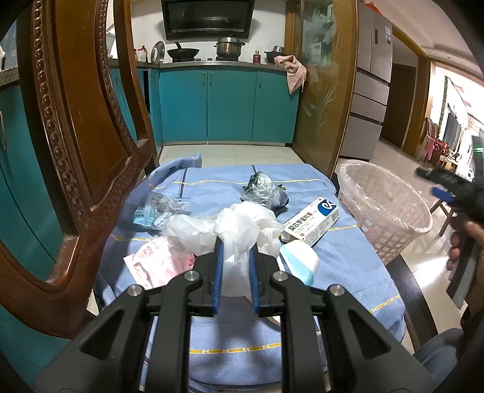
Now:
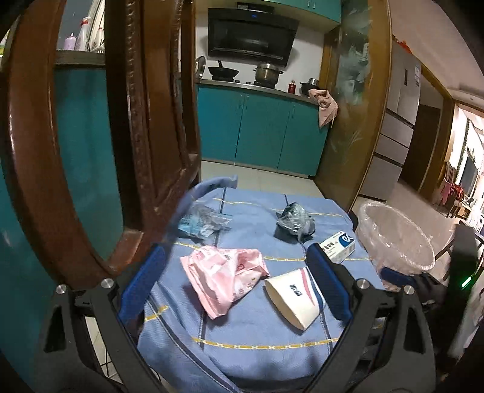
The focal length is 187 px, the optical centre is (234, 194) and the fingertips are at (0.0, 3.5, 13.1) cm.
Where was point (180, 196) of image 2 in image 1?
[128, 187]
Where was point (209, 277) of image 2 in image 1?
[154, 276]
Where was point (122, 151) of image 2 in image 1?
[42, 155]
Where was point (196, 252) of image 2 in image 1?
[144, 248]
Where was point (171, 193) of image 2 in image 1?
[112, 187]
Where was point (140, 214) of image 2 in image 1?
[71, 218]
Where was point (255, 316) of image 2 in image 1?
[223, 313]
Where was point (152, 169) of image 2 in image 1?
[81, 166]
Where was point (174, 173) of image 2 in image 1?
[116, 164]
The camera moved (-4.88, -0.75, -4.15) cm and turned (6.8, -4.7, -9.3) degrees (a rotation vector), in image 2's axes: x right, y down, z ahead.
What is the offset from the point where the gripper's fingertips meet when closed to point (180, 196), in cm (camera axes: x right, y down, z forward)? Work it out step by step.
Match in image 1: (128, 187)
Lens distortion: too large to triangulate
Estimated depth ≈ 30.9 cm
Right of the camera ≈ -9.2 cm
Down from the camera ≈ 0.2 cm
Offset = (right, down, depth) − fingertips = (-9.2, 0.2, 30.9) − (0.0, 3.5, 13.1) = (-9.2, -3.3, 17.8) cm
Between the fingers? no
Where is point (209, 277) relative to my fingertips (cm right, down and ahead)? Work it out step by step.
Match in image 1: (154, 276)
Lens distortion: too large to triangulate
Estimated depth ≈ 19.7 cm
Right of the camera ≈ -2.8 cm
Down from the camera ≈ 9.5 cm
Offset = (right, down, depth) − fingertips = (-2.8, 9.5, 19.7) − (0.0, 3.5, 13.1) = (-2.8, 6.0, 6.6) cm
Between the fingers? no
